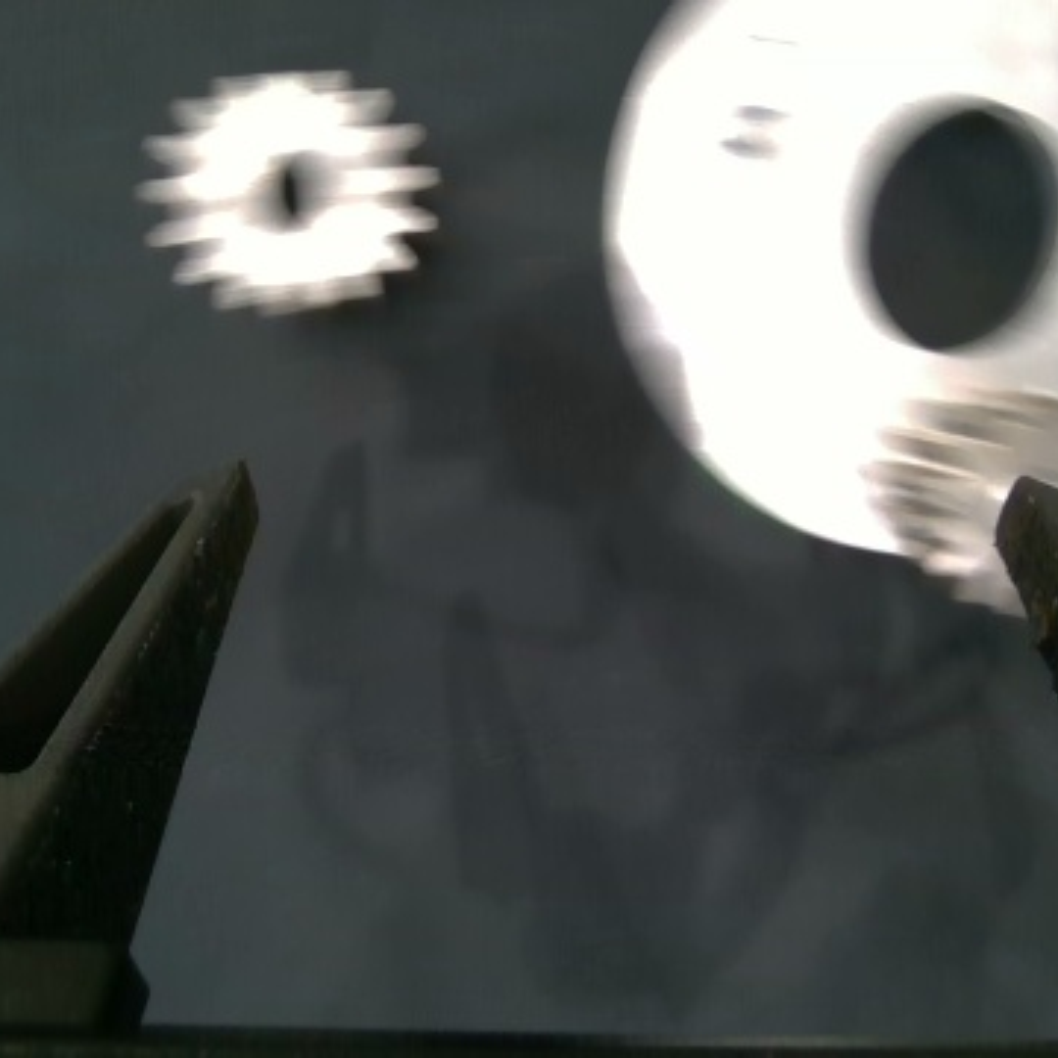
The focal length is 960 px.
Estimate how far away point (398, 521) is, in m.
0.210
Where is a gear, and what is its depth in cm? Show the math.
Location: (292, 189)
Endpoints: (277, 74), (303, 308)
Size in the image = √((303 − 277)² + (308 − 74)²) = 235 px
Real size ≈ 4.1 cm
Distance from the camera = focal length × real size / size in the image = 960 × 4.1 / 235 = 16.7 cm
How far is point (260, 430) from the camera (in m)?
0.204
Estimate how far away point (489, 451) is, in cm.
20.7
